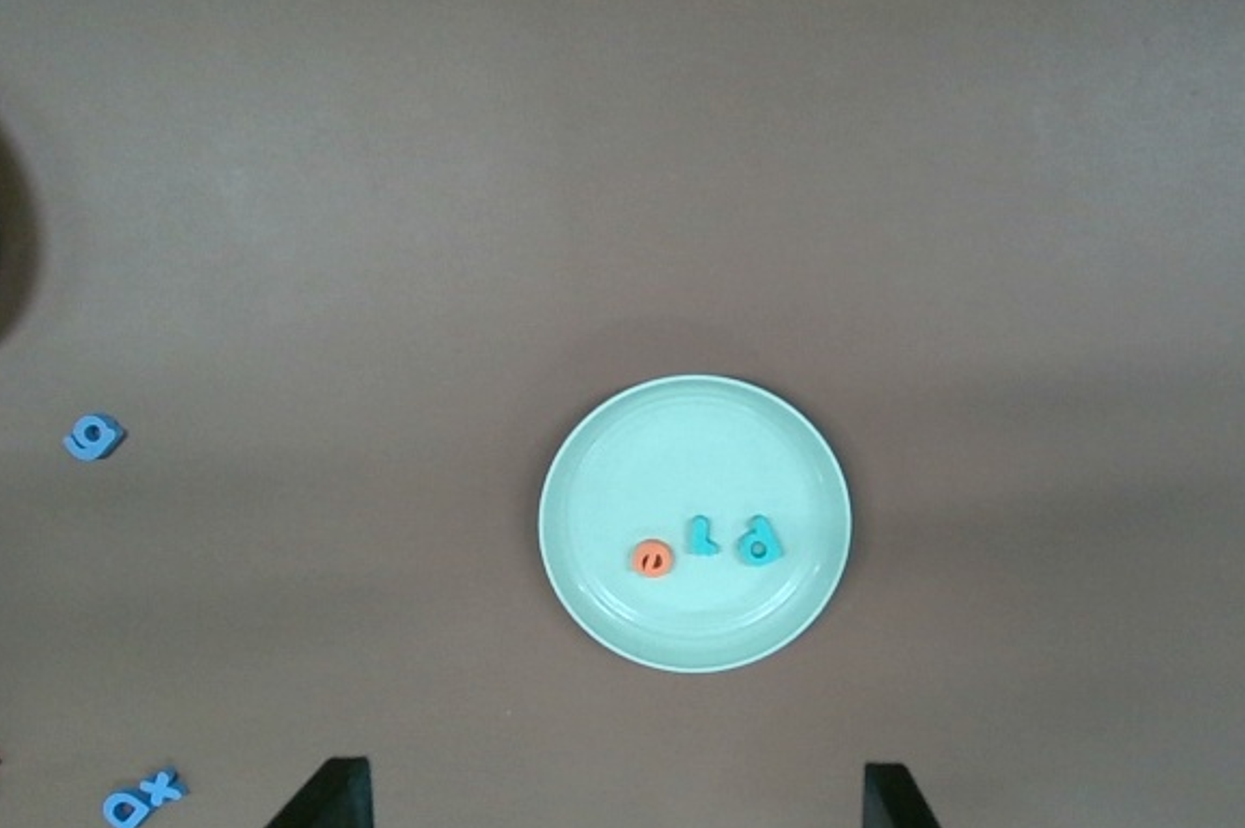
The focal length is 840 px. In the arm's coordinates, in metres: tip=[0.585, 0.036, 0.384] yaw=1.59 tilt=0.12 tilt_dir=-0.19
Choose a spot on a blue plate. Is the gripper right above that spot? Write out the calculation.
Blue plate: at (698, 464)
Where the gripper would land: (671, 435)
Gap right in the picture ~ 0.017 m
Gap up in the picture ~ -0.019 m
Picture right, in the arm's axes = (cos(yaw), sin(yaw)) = (cos(1.59), sin(1.59)) = (-0.019, 1.000)
Picture up, in the arm's axes = (-sin(yaw), cos(yaw)) = (-1.000, -0.019)
Move = gap right * picture right + gap up * picture up = 0.017 * (-0.019, 1.000) + (-0.019) * (-1.000, -0.019) = (0.019, 0.017) m
New position = tip + move = (0.585, 0.036) + (0.019, 0.017) = (0.604, 0.053) m
Length of the move = sqrt(0.019**2 + 0.017**2) = 0.025 m
Lined up (within 0.02 m)? 0.025 >= 0.02, so no
